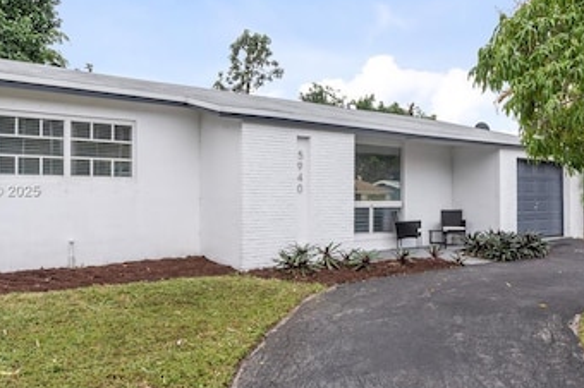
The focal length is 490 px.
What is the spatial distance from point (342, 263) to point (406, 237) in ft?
11.9

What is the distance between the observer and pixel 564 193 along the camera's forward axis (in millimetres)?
14767

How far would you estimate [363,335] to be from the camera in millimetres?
5771

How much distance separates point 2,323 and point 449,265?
7.91 m

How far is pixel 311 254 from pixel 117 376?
550 centimetres

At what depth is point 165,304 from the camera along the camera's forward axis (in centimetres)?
710

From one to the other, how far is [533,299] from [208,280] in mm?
5205

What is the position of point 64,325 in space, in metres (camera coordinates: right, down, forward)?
(-2.58, 1.54, 6.24)

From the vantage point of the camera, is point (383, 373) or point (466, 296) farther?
point (466, 296)

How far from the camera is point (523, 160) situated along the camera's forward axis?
13.8 metres

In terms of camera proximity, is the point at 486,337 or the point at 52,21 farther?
the point at 52,21

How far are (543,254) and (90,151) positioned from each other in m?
10.3

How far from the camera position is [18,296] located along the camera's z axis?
24.6ft

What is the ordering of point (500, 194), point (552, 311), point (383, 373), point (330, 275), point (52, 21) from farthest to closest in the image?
point (52, 21) > point (500, 194) > point (330, 275) > point (552, 311) > point (383, 373)

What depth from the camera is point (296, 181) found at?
33.0ft

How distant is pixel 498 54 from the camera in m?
6.81

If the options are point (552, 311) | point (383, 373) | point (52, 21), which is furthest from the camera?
point (52, 21)

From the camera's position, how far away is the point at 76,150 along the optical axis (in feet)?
32.2

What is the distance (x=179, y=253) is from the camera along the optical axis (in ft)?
34.9

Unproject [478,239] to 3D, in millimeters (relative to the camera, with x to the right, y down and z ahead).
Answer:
(4776, 1159, 11826)

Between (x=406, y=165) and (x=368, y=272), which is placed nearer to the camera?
(x=368, y=272)

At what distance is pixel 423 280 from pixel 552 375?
4.31 metres

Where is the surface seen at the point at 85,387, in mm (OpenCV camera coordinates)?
(-1734, 1675, 4598)
